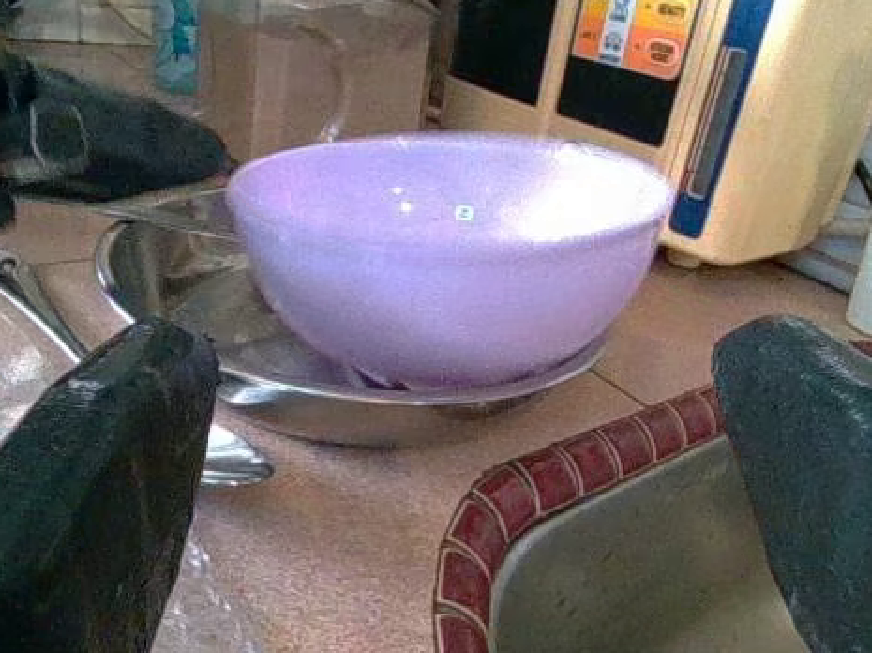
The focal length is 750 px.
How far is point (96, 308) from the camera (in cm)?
27.8
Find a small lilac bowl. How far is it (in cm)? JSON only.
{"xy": [430, 259], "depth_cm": 18.8}
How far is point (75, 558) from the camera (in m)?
0.060
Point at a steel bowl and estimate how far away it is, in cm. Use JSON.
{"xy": [188, 278], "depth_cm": 28.4}
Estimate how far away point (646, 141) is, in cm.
37.6
